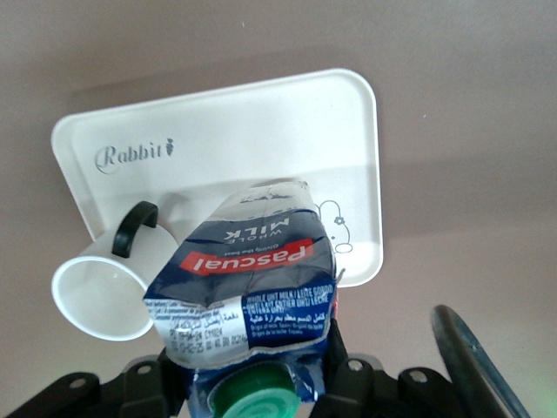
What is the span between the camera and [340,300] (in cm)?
38.7

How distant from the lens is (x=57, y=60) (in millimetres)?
298

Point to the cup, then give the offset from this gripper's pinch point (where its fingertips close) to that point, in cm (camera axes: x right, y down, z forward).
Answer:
(109,278), offset (-16.8, 1.1, 18.6)

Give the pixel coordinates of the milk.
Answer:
(247, 278)

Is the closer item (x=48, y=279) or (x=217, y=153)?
(x=217, y=153)

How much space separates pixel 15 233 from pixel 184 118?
244 mm

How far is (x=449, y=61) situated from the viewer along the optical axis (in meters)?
0.28

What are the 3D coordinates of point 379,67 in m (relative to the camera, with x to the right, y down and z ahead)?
(0.083, -0.120, 0.282)

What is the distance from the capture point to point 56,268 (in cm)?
38.6

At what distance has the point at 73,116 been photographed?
314mm

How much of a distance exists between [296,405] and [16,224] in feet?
1.27

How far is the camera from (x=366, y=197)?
0.33 metres

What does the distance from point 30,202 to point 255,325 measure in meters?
0.35

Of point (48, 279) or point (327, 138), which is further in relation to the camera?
point (48, 279)

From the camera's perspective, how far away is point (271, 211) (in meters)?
0.20

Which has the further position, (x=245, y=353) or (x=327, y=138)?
(x=327, y=138)

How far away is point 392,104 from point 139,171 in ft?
0.81

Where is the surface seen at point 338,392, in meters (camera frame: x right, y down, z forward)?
(0.016, 0.051, 0.094)

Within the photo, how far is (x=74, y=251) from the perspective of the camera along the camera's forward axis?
37.4 cm
